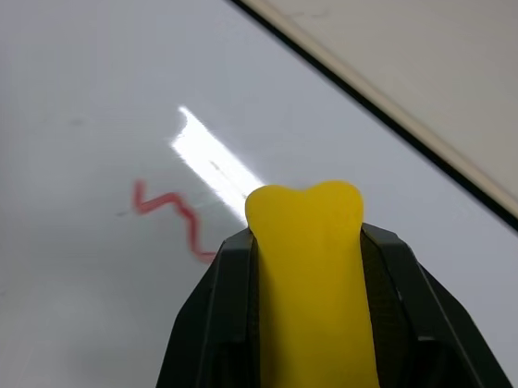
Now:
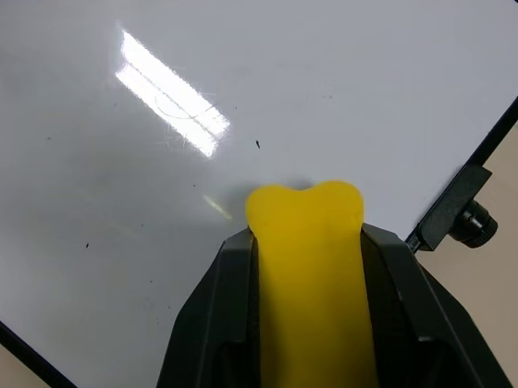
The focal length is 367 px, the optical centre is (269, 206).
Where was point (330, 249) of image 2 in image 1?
moved
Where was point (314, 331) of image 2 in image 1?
moved
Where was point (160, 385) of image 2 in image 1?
on the gripper
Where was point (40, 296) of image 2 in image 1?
out of view
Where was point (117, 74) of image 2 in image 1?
hidden
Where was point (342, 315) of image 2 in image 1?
moved
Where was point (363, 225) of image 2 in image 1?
on the gripper
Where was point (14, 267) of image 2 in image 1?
out of view
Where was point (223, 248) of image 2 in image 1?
on the gripper
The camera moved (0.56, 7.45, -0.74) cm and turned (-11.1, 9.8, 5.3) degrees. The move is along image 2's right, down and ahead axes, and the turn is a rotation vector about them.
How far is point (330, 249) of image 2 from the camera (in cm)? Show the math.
In image 1: it moved, so can't triangulate
Depth by eye ~ 8.9 cm
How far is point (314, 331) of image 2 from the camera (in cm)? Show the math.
In image 1: it moved, so can't triangulate
Depth by eye ~ 8.1 cm
